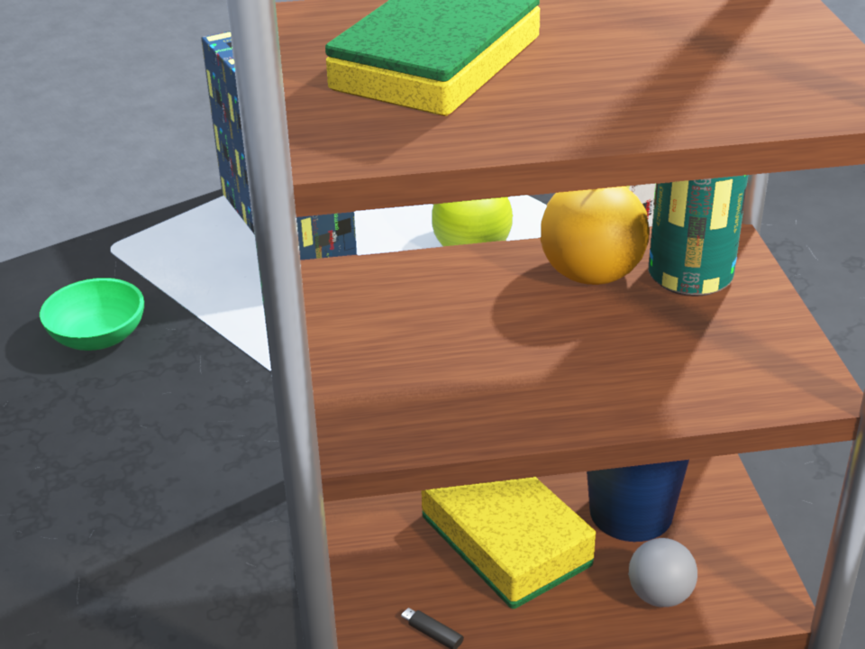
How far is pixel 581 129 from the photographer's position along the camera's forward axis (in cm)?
60.4

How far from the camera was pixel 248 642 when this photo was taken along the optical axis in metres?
0.828

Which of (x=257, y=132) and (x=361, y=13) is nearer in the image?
(x=257, y=132)

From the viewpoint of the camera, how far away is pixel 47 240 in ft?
8.591

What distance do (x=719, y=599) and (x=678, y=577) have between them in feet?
0.156

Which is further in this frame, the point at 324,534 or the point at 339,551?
the point at 339,551

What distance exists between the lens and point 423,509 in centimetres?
88.6

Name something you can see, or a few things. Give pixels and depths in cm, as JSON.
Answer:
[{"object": "ball", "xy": [662, 572], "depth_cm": 79.7}, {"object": "sponge", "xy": [429, 50], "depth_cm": 62.0}]

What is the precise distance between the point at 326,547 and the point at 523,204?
62.5 centimetres

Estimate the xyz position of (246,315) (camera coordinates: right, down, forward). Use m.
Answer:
(-0.160, -0.008, 1.116)

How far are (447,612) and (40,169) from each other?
7.464 ft

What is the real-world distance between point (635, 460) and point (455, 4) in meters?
0.258

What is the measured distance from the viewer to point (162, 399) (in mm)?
1028

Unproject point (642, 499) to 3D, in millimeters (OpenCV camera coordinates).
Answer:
(136, 114, 840)

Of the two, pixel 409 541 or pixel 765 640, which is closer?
pixel 765 640

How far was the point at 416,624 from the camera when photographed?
80.8 cm

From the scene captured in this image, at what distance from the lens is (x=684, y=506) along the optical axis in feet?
2.940

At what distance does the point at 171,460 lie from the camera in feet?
3.182
